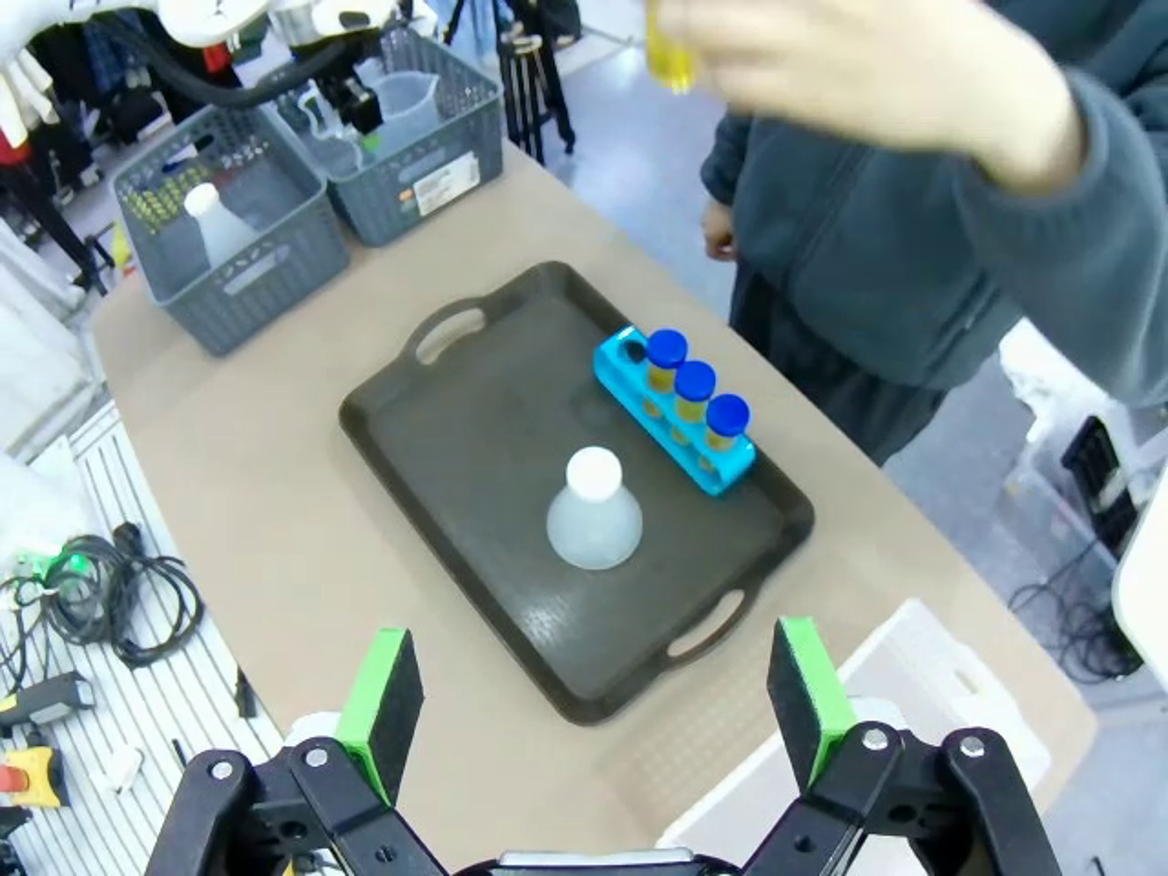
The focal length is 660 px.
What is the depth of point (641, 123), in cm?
207.1
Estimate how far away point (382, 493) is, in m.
0.616
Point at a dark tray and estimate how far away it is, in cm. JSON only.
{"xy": [468, 437], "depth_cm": 63.4}
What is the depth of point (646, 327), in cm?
68.2
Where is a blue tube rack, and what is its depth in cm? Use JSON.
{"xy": [716, 469], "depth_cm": 56.1}
